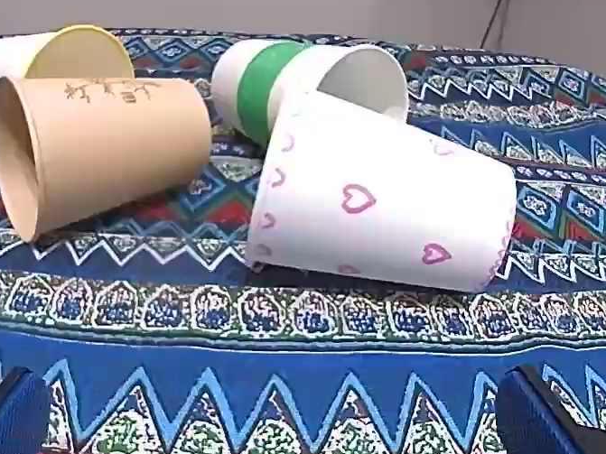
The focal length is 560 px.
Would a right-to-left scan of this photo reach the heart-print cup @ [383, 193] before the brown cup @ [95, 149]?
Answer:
yes
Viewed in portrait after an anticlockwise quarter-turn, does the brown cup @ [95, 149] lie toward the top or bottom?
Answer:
bottom
